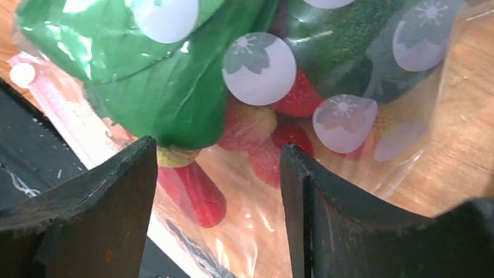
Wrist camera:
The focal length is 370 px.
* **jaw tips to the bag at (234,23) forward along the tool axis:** 18 mm
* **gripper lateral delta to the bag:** right: 7 mm
